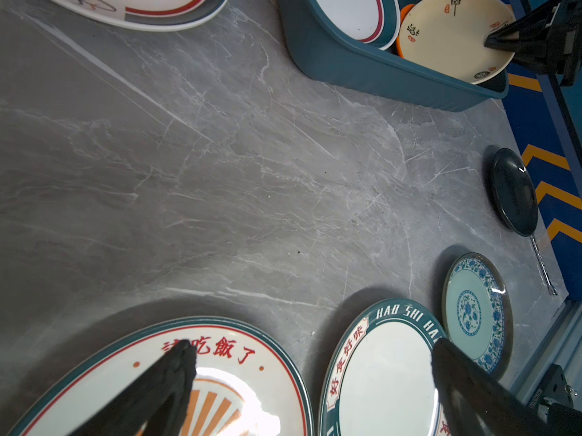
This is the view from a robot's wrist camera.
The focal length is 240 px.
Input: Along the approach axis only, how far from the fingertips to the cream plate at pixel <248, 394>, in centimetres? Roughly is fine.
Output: 5 centimetres.
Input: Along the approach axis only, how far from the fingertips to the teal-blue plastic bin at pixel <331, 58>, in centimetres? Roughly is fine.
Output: 21 centimetres.
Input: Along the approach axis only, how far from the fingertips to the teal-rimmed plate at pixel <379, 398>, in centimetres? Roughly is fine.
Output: 8 centimetres.
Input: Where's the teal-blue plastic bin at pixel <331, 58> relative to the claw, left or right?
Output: Right.
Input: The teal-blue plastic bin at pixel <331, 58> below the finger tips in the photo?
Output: No.
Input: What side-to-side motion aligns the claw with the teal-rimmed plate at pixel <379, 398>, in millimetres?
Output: 66 millimetres to the right.
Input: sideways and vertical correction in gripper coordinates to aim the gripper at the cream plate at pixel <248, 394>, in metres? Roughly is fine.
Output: 0.05 metres to the left, then 0.11 metres down.
